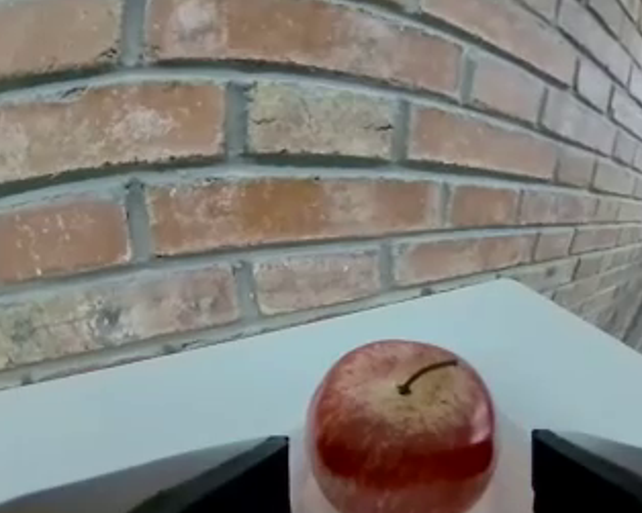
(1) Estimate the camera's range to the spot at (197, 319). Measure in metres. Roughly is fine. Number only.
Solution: 0.22
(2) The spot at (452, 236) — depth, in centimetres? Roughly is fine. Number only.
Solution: 28
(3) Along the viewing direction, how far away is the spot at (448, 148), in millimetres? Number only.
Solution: 247
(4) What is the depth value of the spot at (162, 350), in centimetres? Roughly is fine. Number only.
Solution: 22
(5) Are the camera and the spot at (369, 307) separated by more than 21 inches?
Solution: No.
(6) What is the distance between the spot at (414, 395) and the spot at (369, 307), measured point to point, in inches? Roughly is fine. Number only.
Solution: 8
